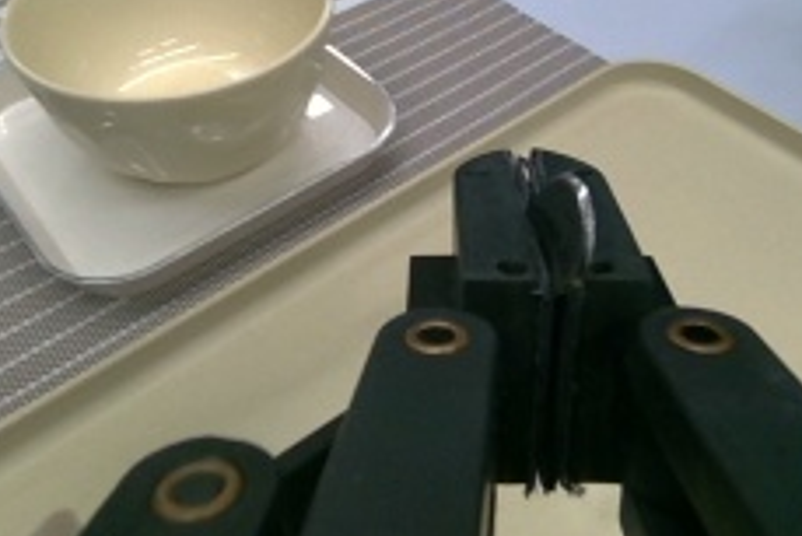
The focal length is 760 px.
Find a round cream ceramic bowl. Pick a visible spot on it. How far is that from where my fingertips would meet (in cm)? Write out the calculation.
Where the fingertips would meet: at (507, 222), depth ≈ 11.4 cm
Round cream ceramic bowl: at (166, 26), depth ≈ 33.3 cm
Ahead = object depth - fingertip depth = 33.3 - 11.4 = 21.9 cm
Right of the fingertips ≈ -13.1 cm
Down from the fingertips ≈ -7.1 cm
Straight-line distance = √(ahead² + right² + down²) = √(21.9² + (-13.1)² + (-7.1)²) = 26.5 cm
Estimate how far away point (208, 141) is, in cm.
26.9
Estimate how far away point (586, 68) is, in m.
0.383
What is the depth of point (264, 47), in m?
0.342
